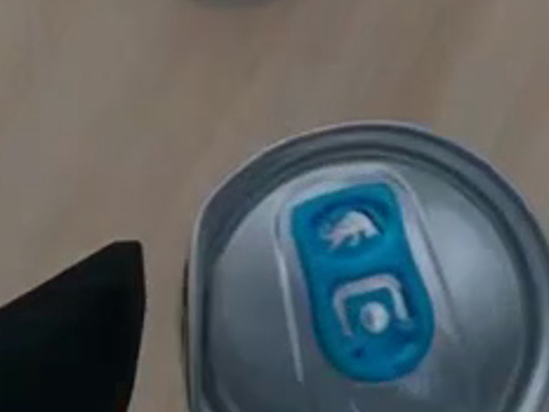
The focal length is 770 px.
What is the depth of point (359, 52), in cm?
24.1
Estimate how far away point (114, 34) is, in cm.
23.5
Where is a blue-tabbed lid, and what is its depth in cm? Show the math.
Location: (364, 283)
Opposite edges: (333, 191), (391, 380)
Size in pixels = √((391 − 333)² + (380 − 191)²) = 198 px
Actual size ≈ 2.5 cm
Depth = focal length × actual size ÷ size in pixels = 770 × 2.5 ÷ 198 = 9.7 cm
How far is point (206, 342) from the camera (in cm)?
9.7
